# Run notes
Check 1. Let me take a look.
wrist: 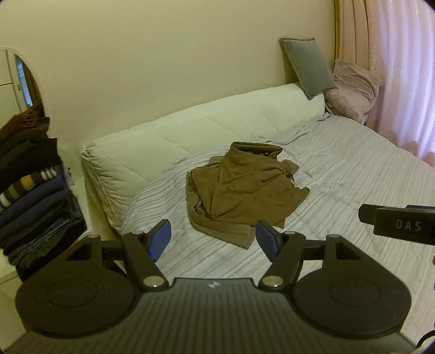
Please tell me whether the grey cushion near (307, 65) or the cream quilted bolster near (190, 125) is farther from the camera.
the grey cushion
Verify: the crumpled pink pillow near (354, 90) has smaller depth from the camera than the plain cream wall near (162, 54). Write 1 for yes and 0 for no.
0
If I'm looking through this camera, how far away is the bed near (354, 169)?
743 millimetres
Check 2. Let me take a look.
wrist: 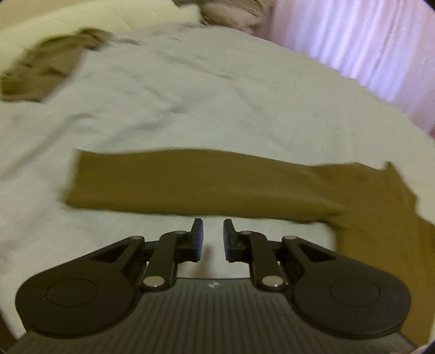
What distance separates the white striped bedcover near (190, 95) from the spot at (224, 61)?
277 millimetres
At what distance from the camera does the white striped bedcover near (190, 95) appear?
383 millimetres
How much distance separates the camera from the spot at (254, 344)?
36 millimetres
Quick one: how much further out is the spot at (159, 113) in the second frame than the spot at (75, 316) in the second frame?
290 millimetres
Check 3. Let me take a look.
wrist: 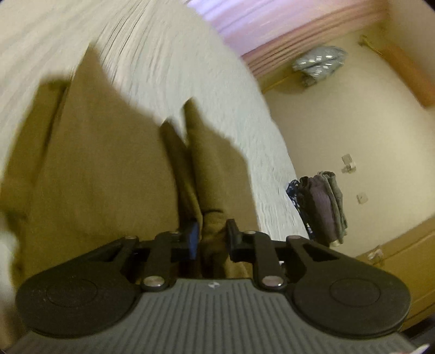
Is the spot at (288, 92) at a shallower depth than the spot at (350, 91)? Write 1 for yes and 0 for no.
0
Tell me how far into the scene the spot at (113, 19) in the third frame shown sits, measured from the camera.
217 millimetres
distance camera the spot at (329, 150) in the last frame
1850 millimetres
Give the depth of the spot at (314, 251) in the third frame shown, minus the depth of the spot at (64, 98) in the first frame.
-458 millimetres
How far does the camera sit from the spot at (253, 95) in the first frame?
925 millimetres
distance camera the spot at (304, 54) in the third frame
1717 millimetres
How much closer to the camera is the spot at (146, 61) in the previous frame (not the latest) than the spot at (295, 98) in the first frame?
594 millimetres
